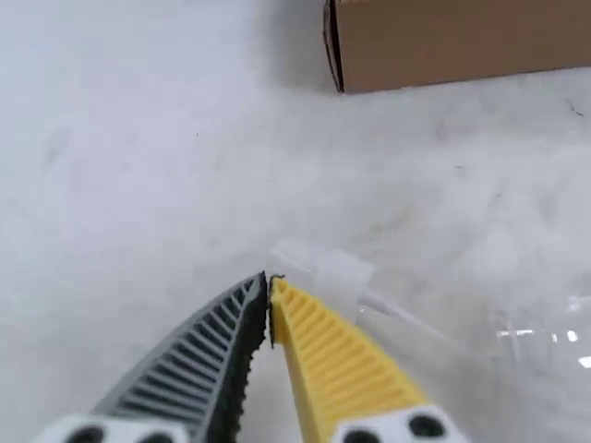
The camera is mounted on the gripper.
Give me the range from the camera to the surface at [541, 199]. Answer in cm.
16.3 cm
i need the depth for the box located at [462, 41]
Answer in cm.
17.2 cm
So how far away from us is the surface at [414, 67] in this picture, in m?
0.185 m
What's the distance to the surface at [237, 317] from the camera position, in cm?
11.5 cm
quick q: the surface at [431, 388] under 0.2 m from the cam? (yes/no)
Yes
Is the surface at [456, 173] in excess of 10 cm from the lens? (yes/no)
Yes
